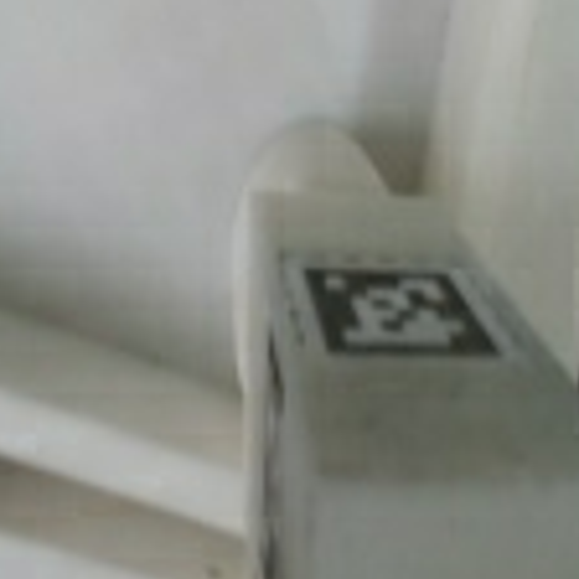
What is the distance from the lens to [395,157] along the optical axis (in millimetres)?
164

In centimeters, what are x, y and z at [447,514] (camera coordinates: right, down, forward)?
(1.4, 1.1, 7.0)

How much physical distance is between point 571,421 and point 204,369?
0.324ft

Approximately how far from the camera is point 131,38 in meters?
0.156

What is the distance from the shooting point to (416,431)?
7.6 centimetres

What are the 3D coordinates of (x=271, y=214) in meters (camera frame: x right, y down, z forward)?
(-0.003, -0.006, 0.123)

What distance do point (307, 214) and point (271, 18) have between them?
4.1cm

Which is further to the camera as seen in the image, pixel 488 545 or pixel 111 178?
pixel 111 178

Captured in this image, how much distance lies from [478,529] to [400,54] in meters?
0.098

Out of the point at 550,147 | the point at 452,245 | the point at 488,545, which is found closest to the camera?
the point at 488,545

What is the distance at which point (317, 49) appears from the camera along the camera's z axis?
15.9 cm

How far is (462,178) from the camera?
142 mm

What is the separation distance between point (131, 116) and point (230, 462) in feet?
0.140

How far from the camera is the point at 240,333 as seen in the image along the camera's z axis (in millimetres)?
160

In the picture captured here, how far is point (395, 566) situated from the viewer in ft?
0.229

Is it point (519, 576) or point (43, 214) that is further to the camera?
point (43, 214)

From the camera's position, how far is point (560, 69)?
138 mm

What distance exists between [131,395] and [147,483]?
0.045ft

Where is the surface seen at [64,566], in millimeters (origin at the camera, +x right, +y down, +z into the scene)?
(-40, 28, 145)

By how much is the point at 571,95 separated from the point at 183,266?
75mm

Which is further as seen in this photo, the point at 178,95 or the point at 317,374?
the point at 178,95

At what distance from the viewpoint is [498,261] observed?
14.2cm

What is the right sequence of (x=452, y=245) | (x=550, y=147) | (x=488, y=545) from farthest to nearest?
(x=550, y=147) > (x=452, y=245) > (x=488, y=545)
